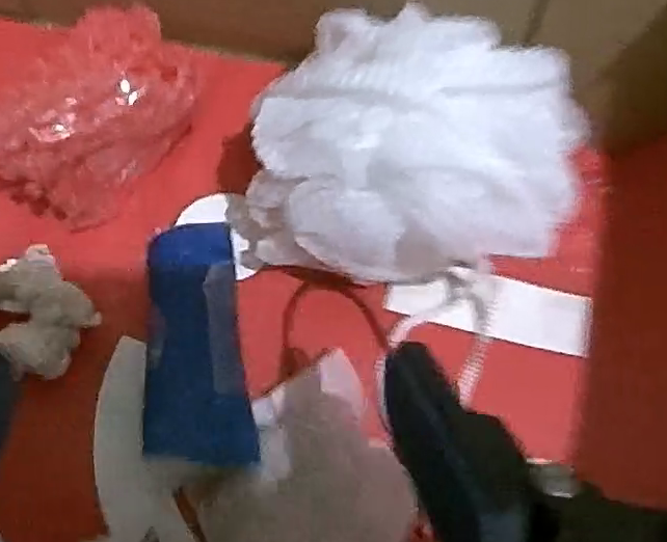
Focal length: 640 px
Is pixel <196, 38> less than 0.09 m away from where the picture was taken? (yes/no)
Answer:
no
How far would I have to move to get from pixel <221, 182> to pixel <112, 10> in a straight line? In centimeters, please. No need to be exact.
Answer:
That's roughly 7 cm.
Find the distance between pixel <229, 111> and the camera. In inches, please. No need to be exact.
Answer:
The depth is 9 in.
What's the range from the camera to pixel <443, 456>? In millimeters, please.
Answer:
91 mm, roughly.
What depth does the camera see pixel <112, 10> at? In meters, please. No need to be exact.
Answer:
Maybe 0.18 m.
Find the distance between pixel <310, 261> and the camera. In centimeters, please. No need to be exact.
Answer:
I'd say 18 cm.
